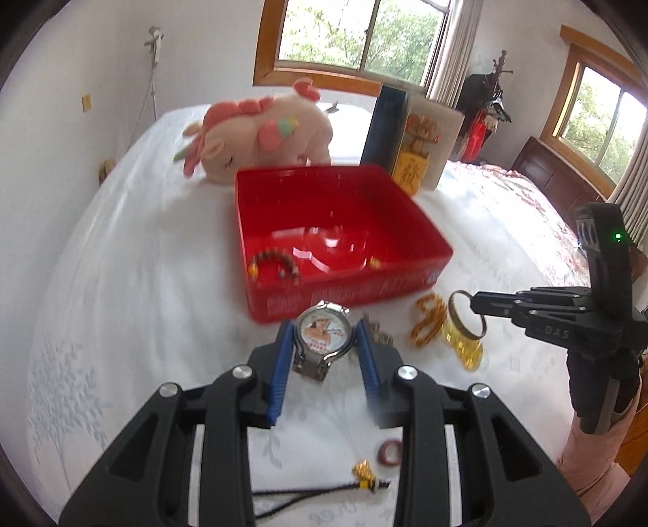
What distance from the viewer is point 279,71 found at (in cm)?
133.5

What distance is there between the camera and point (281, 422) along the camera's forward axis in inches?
7.64

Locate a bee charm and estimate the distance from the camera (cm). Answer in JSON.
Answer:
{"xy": [366, 476], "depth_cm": 16.3}

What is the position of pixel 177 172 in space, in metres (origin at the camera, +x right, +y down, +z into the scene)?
(-0.322, -0.207, 0.445)

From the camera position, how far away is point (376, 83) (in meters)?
1.60

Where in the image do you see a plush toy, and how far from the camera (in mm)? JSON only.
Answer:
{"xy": [259, 134], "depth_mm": 369}

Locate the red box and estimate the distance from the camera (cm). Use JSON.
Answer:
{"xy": [405, 279], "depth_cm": 27.9}

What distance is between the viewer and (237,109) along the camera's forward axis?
0.34 m

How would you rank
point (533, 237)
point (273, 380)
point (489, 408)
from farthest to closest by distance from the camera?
point (533, 237)
point (273, 380)
point (489, 408)

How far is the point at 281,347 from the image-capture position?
0.322 ft

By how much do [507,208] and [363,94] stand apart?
1425 mm

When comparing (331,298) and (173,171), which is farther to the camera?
(173,171)

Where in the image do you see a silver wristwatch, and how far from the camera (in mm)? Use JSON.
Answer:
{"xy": [322, 333], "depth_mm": 112}

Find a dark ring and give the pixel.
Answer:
(389, 451)

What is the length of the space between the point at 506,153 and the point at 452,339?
2804 millimetres

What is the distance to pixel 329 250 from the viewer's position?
35.2 cm

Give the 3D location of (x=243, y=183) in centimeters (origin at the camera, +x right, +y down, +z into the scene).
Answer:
(-12.7, -13.2, 35.9)

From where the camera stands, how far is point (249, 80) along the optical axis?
1324mm

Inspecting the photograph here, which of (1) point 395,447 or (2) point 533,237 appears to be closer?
(1) point 395,447

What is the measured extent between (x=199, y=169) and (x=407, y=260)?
0.45 meters

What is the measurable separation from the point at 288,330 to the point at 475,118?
2.65m

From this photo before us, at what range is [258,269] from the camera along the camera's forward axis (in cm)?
30.7
